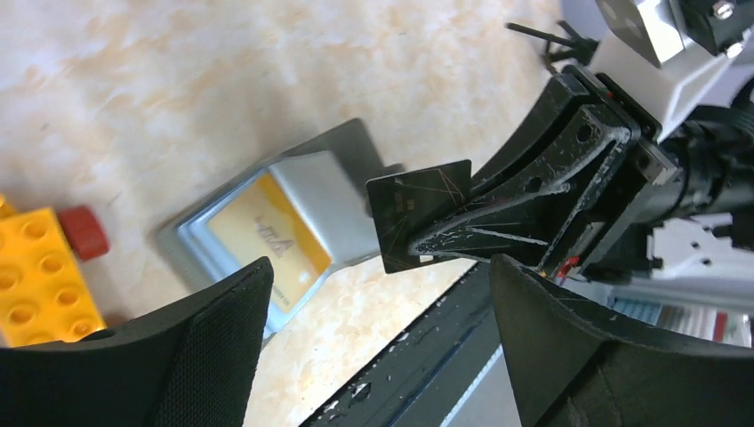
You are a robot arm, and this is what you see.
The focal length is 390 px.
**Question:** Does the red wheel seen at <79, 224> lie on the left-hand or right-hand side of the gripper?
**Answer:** left

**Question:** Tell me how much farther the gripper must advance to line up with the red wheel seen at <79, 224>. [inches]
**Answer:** ~1.1 in

